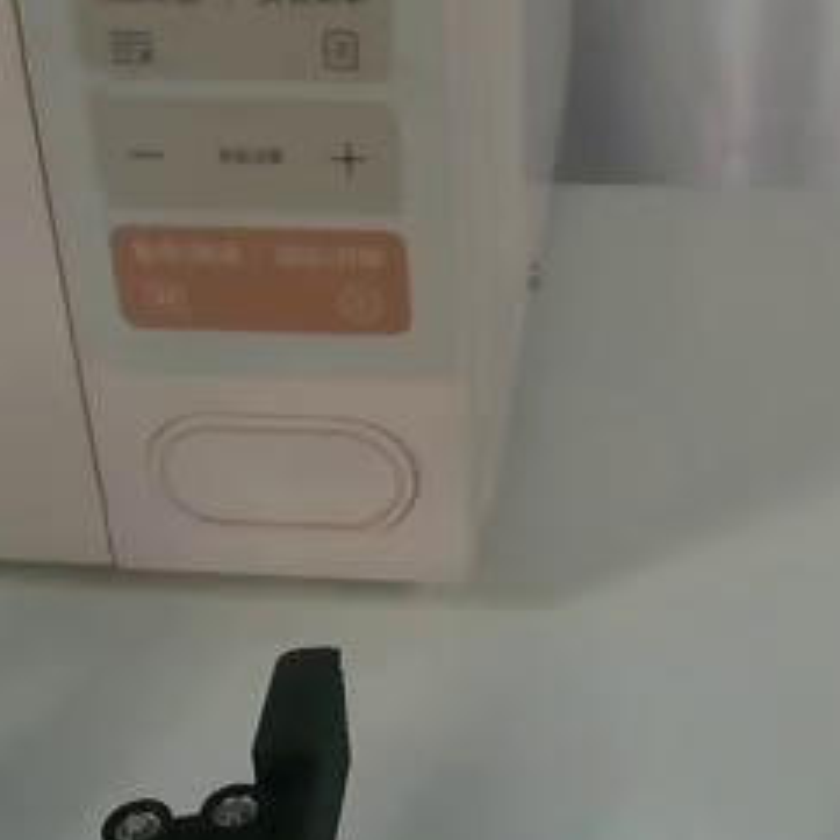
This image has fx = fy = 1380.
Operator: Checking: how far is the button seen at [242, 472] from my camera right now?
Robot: 29.2 centimeters.
